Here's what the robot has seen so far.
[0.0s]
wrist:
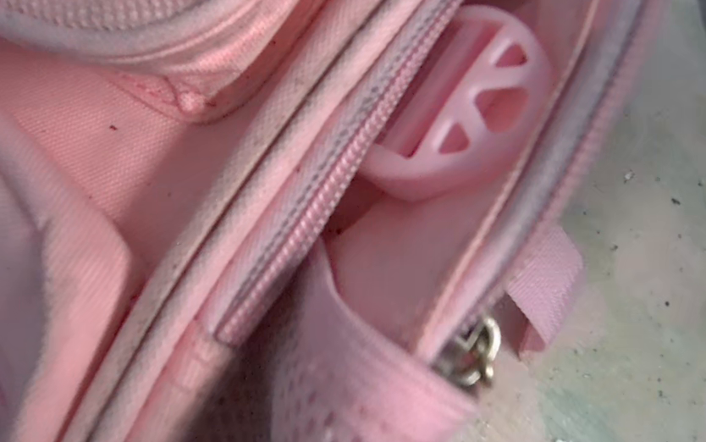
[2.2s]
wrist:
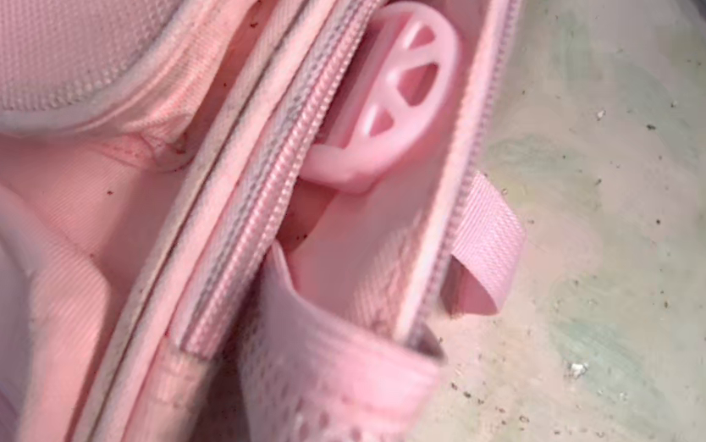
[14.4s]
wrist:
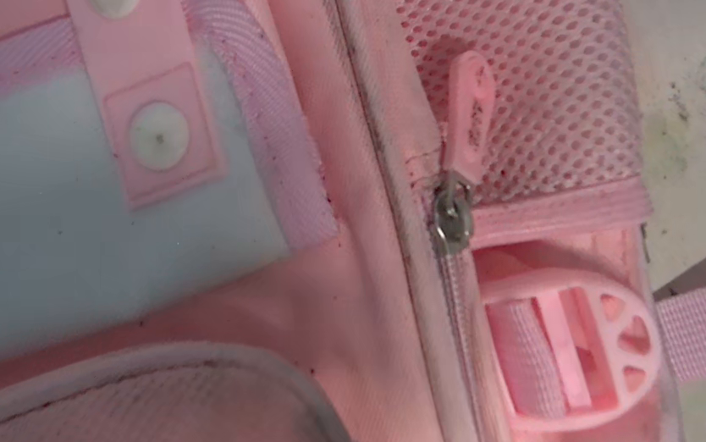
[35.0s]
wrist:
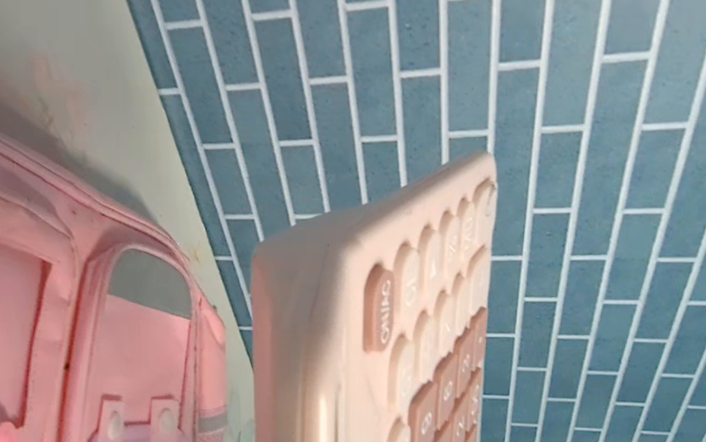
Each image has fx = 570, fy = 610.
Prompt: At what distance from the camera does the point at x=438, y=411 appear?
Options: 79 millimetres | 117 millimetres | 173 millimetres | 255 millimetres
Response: 173 millimetres

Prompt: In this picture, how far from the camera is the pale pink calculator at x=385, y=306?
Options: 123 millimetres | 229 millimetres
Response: 123 millimetres

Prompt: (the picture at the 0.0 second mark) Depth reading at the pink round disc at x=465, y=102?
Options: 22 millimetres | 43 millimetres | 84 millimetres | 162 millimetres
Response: 84 millimetres

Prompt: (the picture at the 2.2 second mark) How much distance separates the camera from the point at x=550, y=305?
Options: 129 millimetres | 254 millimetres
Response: 254 millimetres

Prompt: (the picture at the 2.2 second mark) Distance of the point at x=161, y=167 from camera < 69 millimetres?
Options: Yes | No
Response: No

